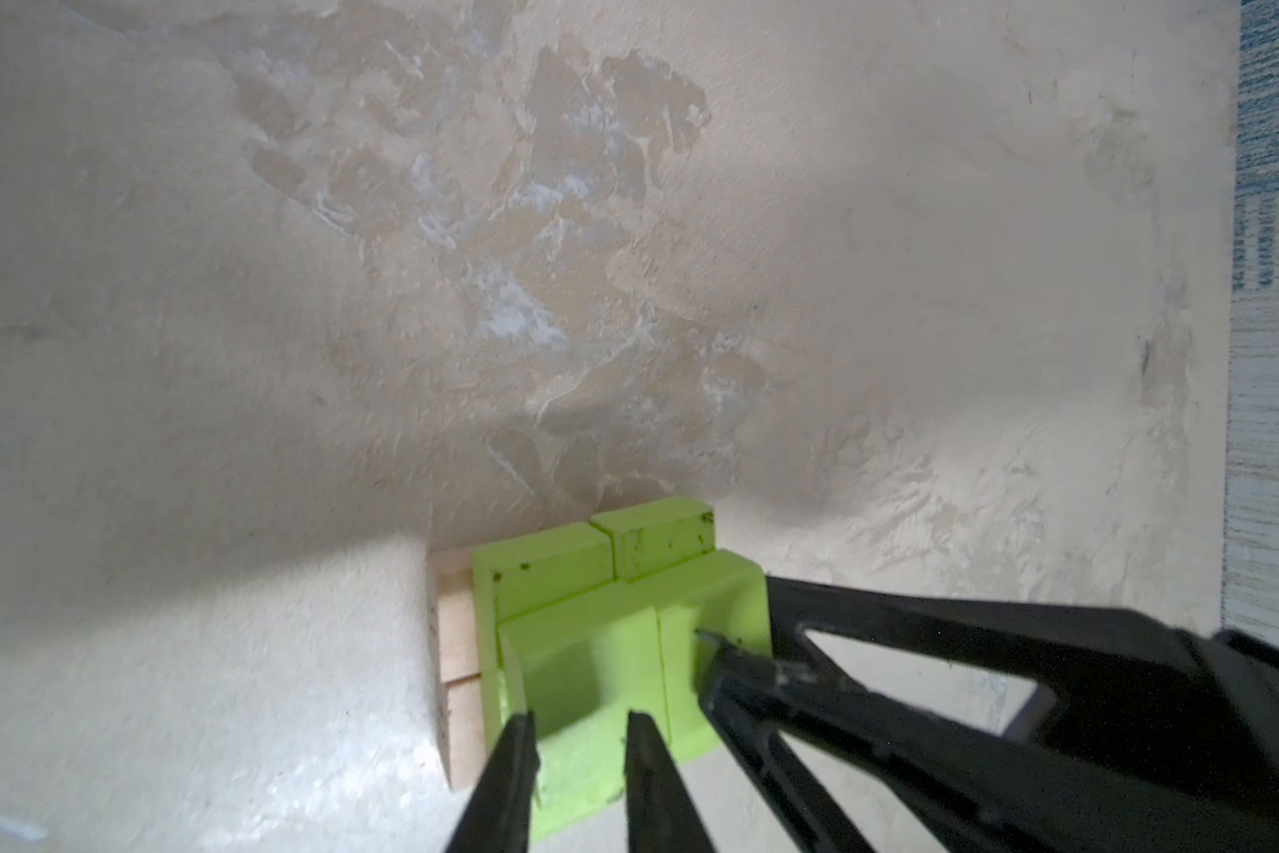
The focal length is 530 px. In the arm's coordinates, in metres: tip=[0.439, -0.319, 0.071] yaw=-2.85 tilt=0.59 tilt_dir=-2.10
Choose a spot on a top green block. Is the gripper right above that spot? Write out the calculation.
Top green block: at (586, 665)
Going straight down, the gripper lands at: (560, 674)
Gap right in the image ≈ 0.005 m
Gap up in the image ≈ 0.000 m
Image right, in the arm's axes = (cos(yaw), sin(yaw)) = (cos(-2.85), sin(-2.85)) = (-0.958, -0.287)
Image up, in the arm's axes = (-sin(yaw), cos(yaw)) = (0.287, -0.958)
Move = gap right · image right + gap up · image up = 0.005 · (-0.958, -0.287) + 0.000 · (0.287, -0.958) = (-0.005, -0.001) m
Target = tip + move = (0.439, -0.319) + (-0.005, -0.001) = (0.434, -0.320) m
Distance to move = √((-0.005)² + (-0.001)²) = 0.005 m
Lined up (within 0.02 m)? 0.005 < 0.02, so yes
